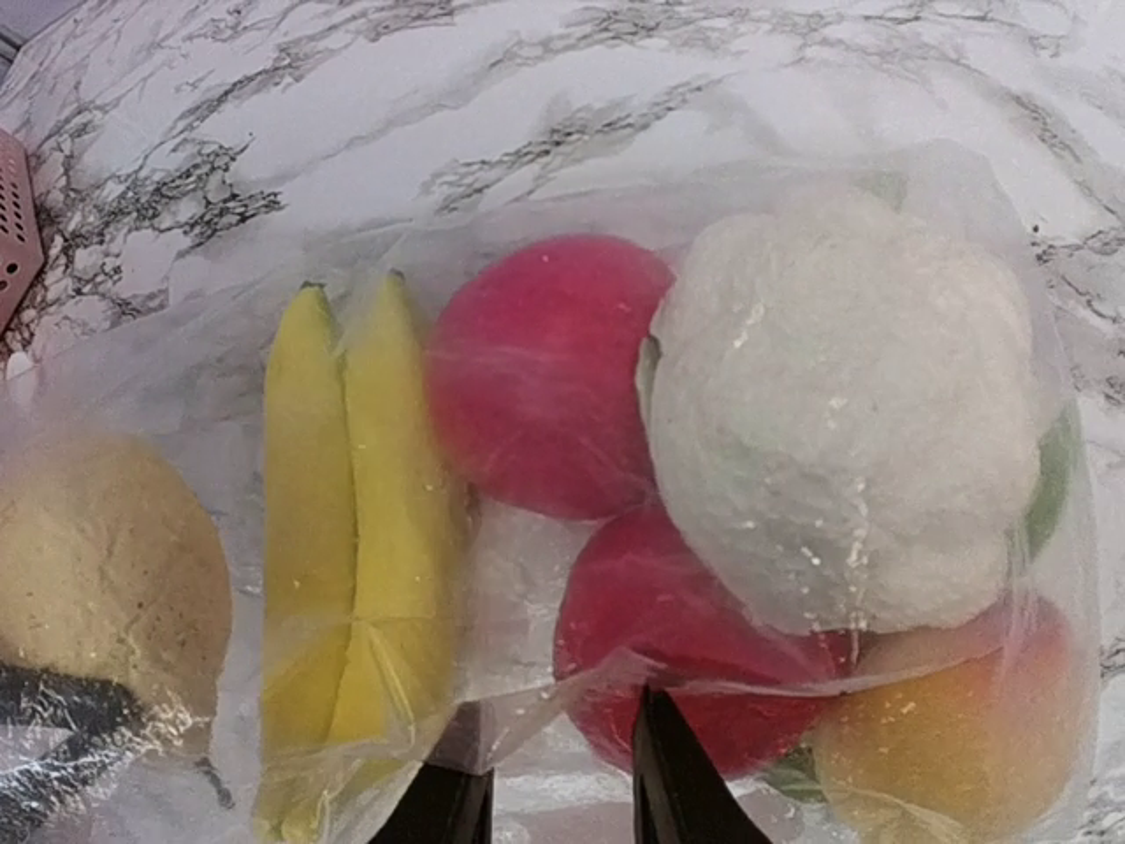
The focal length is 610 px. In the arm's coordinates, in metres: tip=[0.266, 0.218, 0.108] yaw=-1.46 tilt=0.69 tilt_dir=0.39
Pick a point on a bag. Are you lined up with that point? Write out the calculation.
Bag: pixel (721, 438)
Going straight down, the gripper lands at: (624, 631)
Gap right in the image ≈ 0.029 m
Gap up in the image ≈ 0.049 m
Image right, in the arm's axes = (cos(yaw), sin(yaw)) = (cos(-1.46), sin(-1.46)) = (0.111, -0.994)
Image up, in the arm's axes = (-sin(yaw), cos(yaw)) = (0.994, 0.111)
Move = gap right · image right + gap up · image up = 0.029 · (0.111, -0.994) + 0.049 · (0.994, 0.111) = (0.052, -0.023) m
New position = tip + move = (0.266, 0.218) + (0.052, -0.023) = (0.318, 0.195) m
Distance to move = √(0.052² + (-0.023)²) = 0.057 m
Lined up (within 0.02 m)? 0.057 ≥ 0.02, so no
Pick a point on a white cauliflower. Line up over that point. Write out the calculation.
White cauliflower: pixel (841, 403)
Going straight down, the gripper lands at: (624, 631)
Gap right in the image ≈ 0.051 m
Gap up in the image ≈ 0.055 m
Image right, in the arm's axes = (cos(yaw), sin(yaw)) = (cos(-1.46), sin(-1.46)) = (0.111, -0.994)
Image up, in the arm's axes = (-sin(yaw), cos(yaw)) = (0.994, 0.111)
Move = gap right · image right + gap up · image up = 0.051 · (0.111, -0.994) + 0.055 · (0.994, 0.111) = (0.060, -0.045) m
New position = tip + move = (0.266, 0.218) + (0.060, -0.045) = (0.326, 0.173) m
Distance to move = √(0.060² + (-0.045)²) = 0.075 m
Already lined up (within 0.02 m)? 0.075 ≥ 0.02, so no
